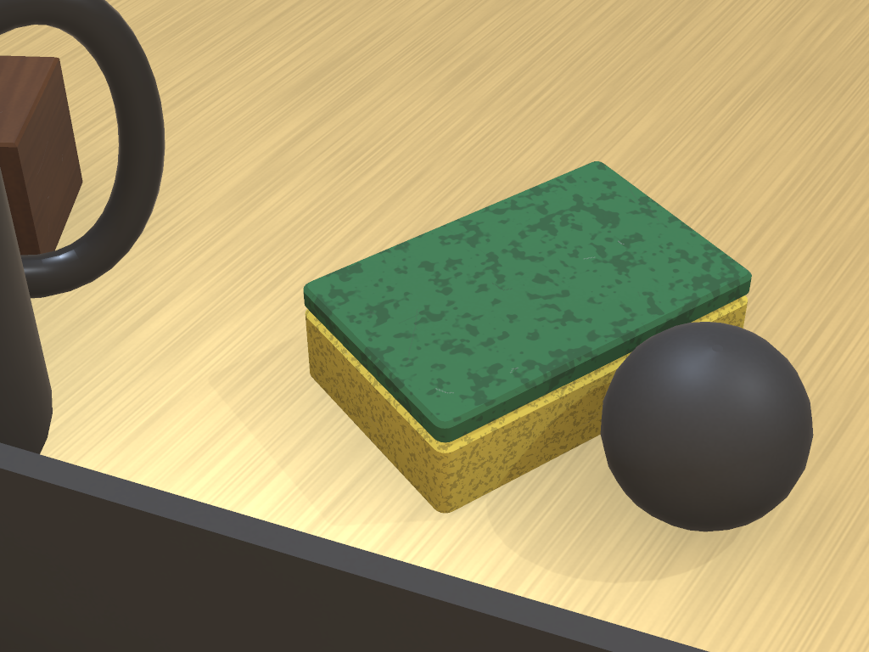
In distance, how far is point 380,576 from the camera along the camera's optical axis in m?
0.22

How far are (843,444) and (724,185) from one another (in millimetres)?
99

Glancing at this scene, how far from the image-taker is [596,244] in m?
0.35

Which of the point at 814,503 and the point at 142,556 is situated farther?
the point at 814,503

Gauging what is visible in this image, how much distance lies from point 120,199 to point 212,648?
130mm

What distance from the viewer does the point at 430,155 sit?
0.43 m

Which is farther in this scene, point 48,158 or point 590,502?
point 48,158

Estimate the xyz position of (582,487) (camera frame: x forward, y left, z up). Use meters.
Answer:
(0.333, -0.032, -0.035)

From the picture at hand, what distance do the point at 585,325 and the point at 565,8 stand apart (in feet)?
0.62

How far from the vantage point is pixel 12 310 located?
0.32m

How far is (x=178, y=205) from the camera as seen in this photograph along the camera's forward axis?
0.41 meters

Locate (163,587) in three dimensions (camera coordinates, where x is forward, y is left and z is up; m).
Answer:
(0.239, 0.042, -0.040)

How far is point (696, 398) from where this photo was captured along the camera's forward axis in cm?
29.7

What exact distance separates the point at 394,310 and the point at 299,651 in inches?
4.43

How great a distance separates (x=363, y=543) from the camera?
1.054ft

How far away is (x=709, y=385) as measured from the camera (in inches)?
11.70

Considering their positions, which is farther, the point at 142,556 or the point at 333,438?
the point at 333,438

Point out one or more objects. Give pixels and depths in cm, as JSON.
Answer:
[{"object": "sponge", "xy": [509, 327], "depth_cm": 33.0}]
